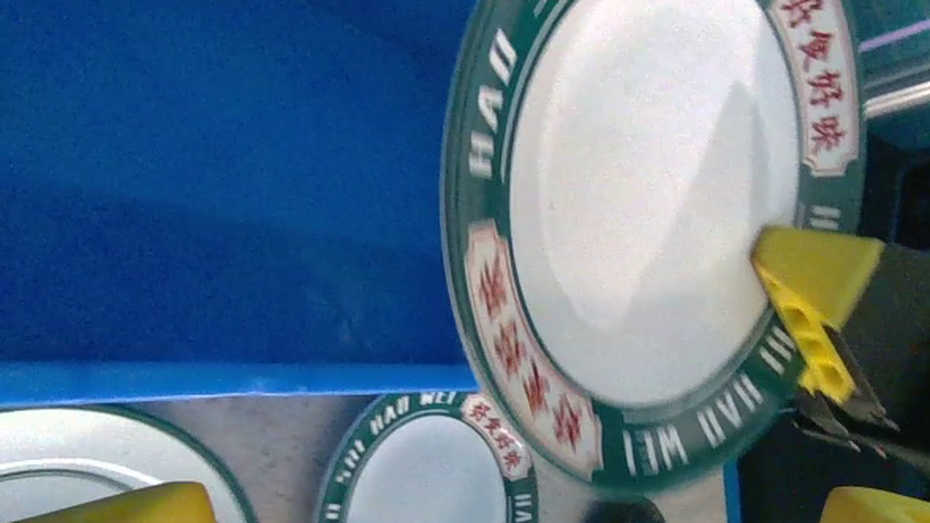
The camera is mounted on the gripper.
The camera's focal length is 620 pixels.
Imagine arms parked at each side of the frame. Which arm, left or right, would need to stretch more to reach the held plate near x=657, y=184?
Left

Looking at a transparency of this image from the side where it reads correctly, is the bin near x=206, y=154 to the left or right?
Left

